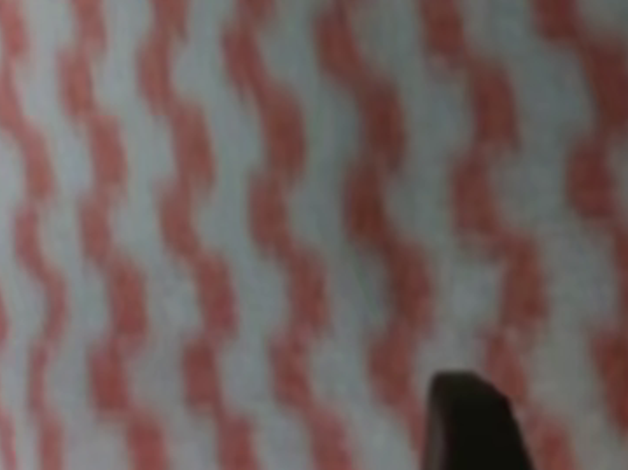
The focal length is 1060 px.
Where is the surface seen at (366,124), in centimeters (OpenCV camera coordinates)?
(0.7, -1.5, 14.3)

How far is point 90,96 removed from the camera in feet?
0.518

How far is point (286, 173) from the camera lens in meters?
0.148

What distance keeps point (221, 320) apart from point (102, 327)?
0.067 ft

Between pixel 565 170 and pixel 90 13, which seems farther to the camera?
pixel 90 13

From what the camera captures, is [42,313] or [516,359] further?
[42,313]

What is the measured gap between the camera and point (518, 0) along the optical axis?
135 mm

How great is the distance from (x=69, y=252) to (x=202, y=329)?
2.5cm

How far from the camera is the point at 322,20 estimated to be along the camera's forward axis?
14.4 centimetres

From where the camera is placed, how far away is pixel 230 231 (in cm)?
15.2

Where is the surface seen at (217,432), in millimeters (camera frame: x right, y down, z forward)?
(-14, 29, 156)

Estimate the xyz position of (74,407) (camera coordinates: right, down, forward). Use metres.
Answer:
(-0.038, 0.027, 0.165)

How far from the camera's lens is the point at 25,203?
6.46 inches

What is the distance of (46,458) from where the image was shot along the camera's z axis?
16.8 cm

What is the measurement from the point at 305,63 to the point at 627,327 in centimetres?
5.3

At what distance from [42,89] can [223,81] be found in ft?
0.101

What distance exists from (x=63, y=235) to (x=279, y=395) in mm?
42

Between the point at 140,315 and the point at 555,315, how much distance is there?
6.0 cm

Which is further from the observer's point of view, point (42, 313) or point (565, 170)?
point (42, 313)

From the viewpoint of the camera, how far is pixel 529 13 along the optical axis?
13.5 cm

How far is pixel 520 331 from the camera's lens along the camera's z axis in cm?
13.9
